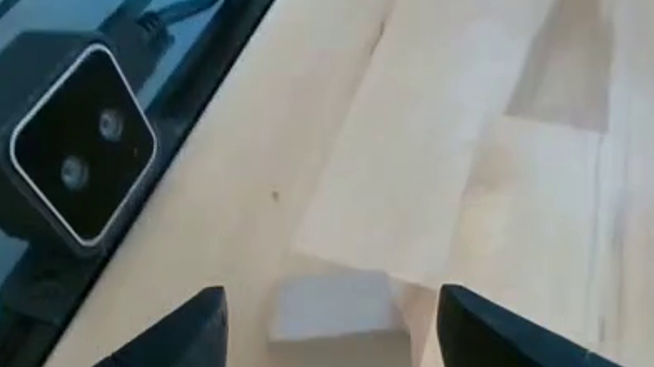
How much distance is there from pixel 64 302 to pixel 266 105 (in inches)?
3.73

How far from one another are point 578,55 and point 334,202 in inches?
4.24

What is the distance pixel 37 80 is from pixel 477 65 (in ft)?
0.48

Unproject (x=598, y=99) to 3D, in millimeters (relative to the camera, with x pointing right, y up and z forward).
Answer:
(90, 28, 189)

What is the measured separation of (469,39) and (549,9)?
3.6 cm

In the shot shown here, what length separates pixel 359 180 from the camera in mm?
172

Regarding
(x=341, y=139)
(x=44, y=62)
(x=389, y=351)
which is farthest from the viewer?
(x=341, y=139)

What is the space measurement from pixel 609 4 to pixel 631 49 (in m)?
0.03

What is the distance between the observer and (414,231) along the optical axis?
0.523 feet

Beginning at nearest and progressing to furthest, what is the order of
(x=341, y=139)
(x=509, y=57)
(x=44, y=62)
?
(x=44, y=62)
(x=341, y=139)
(x=509, y=57)

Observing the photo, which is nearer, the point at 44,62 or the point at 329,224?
the point at 44,62

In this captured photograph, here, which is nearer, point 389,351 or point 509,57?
point 389,351

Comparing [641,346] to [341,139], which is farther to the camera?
[341,139]

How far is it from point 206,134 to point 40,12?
4.699ft

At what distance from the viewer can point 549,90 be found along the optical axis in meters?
0.19

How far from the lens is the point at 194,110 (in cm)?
19.2

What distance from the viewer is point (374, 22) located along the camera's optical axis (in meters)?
0.22

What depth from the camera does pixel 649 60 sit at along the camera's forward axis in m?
0.20

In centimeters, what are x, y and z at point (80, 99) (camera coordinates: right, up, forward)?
(-6.3, 2.2, 13.6)

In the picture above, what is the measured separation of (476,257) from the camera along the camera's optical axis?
0.15 metres

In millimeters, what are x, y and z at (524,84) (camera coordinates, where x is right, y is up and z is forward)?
(68, 34, 196)

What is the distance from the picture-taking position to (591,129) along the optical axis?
0.594ft

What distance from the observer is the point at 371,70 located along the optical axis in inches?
8.05
